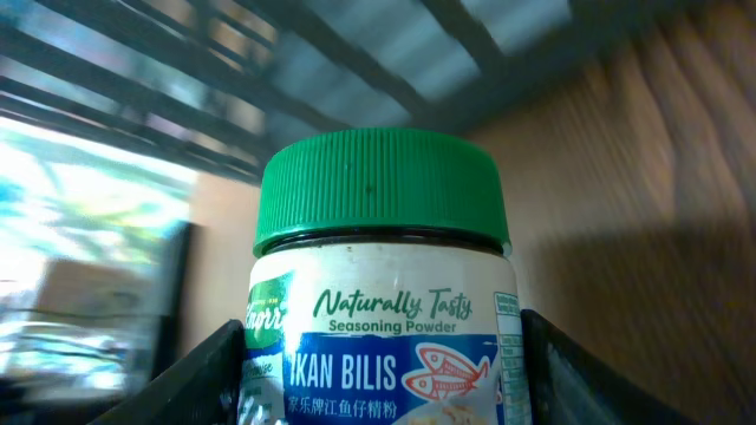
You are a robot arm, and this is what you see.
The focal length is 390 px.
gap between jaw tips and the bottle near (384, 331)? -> 0.030 m.
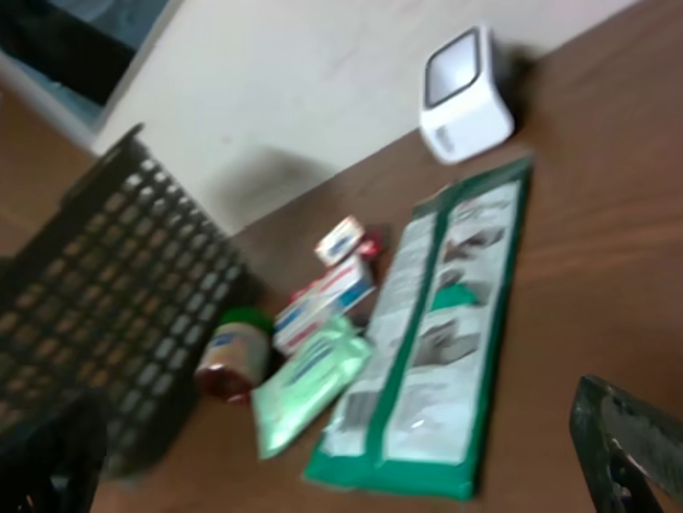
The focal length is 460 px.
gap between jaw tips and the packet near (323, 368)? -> 0.303 m.
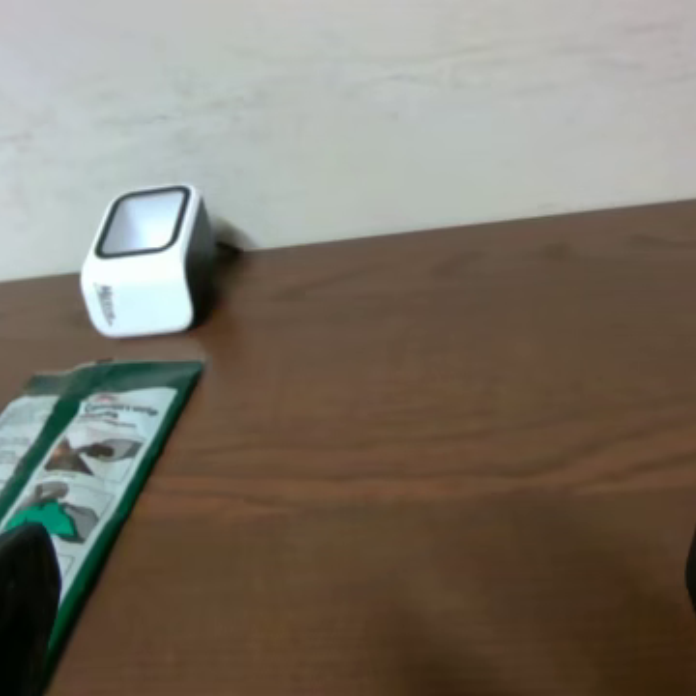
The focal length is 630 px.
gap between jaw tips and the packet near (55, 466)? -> 0.321 m.
